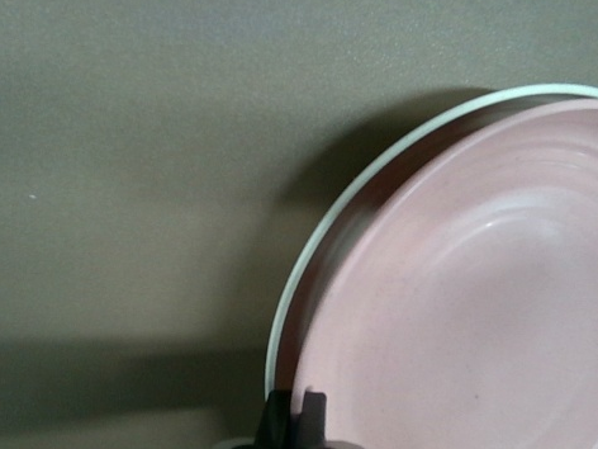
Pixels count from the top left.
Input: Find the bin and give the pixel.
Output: I don't see the bin anywhere in the frame.
